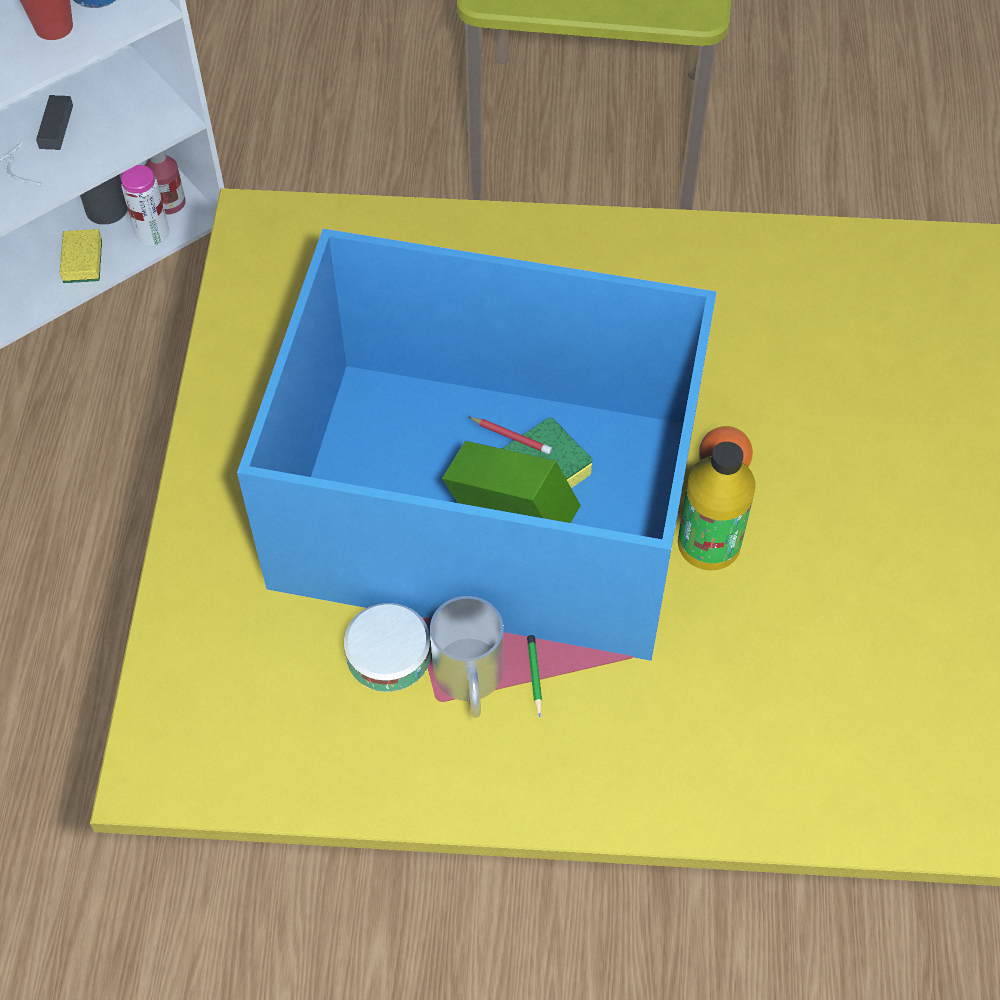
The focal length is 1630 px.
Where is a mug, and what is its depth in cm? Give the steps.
Location: (467, 638)
Edge pixels: (466, 596), (466, 700)
Size in pixels = 700 - 596 = 104 px
True size ~ 10.5 cm
Distance from the camera = focal length * true size / size in pixels = 1630 * 10.5 / 104 = 164.6 cm
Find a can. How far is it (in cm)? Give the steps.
Location: (387, 647)
Edge pixels: (387, 603), (387, 691)
Size in pixels = 691 - 603 = 88 px
True size ~ 8.8 cm
Distance from the camera = focal length * true size / size in pixels = 1630 * 8.8 / 88 = 163.0 cm
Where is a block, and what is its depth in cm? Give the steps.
Location: (510, 483)
Edge pixels: (448, 468), (576, 497)
Size in pixels = sqrt((576 - 448)**2 + (497 - 468)**2) = 131 px
True size ~ 13.1 cm
Distance from the camera = focal length * true size / size in pixels = 1630 * 13.1 / 131 = 163.0 cm
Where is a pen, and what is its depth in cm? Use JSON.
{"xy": [512, 435], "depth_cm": 172.7}
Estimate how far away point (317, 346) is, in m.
1.67
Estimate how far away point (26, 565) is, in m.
2.60
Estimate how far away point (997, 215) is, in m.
2.98
